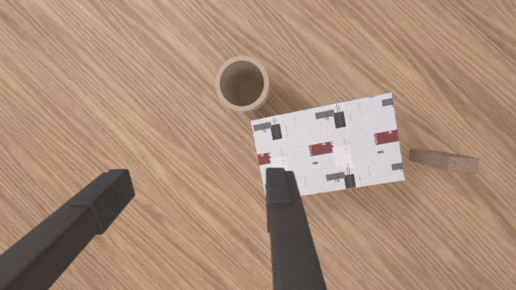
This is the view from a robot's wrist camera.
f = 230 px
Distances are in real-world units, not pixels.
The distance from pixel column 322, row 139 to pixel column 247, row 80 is 102 millimetres.
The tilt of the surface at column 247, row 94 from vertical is 90°.
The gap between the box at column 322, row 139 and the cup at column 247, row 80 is 9 millimetres.
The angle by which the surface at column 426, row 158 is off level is 90°.
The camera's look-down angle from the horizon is 82°.
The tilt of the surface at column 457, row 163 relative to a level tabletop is 0°.
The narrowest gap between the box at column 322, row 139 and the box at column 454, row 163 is 26 millimetres.
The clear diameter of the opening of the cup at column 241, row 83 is 38 millimetres.
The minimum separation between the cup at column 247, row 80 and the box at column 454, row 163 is 151 millimetres.
